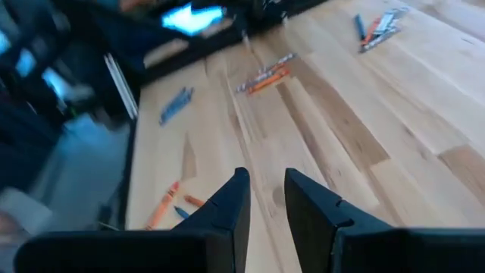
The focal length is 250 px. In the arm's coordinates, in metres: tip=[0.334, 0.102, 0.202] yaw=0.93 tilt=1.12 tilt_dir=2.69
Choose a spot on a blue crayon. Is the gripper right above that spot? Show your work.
Blue crayon: pixel (180, 211)
Where the gripper would land: below the image
Error right in the image ≈ -0.199 m
Error up in the image ≈ 0.101 m
Image right, in the arm's axes = (cos(yaw), sin(yaw)) = (cos(0.93), sin(0.93)) = (0.598, 0.802)
Image up, in the arm's axes = (-sin(yaw), cos(yaw)) = (-0.802, 0.598)
Move = error right × image right + error up × image up = -0.199 × (0.598, 0.802) + 0.101 × (-0.802, 0.598) = (-0.200, -0.099) m
New position = tip + move = (0.334, 0.102) + (-0.200, -0.099) = (0.134, 0.003) m
Distance to move = √((-0.200)² + (-0.099)²) = 0.223 m
Lined up (within 0.02 m)? 0.223 ≥ 0.02, so no
